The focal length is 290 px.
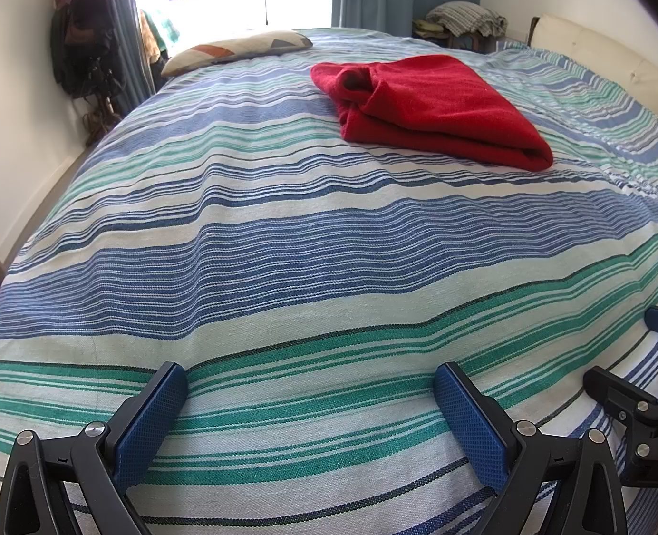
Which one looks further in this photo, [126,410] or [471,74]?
[471,74]

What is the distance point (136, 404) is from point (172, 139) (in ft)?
0.78

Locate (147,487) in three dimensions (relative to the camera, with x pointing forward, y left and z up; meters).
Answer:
(0.059, 0.056, -0.069)

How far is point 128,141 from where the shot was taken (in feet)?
0.78

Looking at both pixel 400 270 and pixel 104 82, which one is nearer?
pixel 400 270

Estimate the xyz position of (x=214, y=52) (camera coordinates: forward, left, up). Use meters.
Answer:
(0.542, 0.271, 0.544)

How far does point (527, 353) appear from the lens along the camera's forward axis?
0.302 feet

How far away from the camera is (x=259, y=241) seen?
0.13m

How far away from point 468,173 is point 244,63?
22.48 inches

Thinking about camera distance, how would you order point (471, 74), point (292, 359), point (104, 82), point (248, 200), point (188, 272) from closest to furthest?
point (292, 359)
point (188, 272)
point (248, 200)
point (471, 74)
point (104, 82)

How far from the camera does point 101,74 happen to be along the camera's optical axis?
1.16 metres

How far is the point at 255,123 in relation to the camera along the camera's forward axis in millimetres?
235

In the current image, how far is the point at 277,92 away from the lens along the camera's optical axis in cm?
30.4

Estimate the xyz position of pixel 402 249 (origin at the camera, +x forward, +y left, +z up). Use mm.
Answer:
(127, -33, 8)

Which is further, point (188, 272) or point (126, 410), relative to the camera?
point (188, 272)

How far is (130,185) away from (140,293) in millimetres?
114

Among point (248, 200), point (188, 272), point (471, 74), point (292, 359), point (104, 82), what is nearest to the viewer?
point (292, 359)

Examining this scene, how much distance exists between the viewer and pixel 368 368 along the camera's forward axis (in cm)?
9.0

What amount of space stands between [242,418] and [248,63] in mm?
656

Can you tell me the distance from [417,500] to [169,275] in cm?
12.7

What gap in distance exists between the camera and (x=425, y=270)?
119 mm

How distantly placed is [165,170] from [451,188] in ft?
0.64

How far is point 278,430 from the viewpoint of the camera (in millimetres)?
76
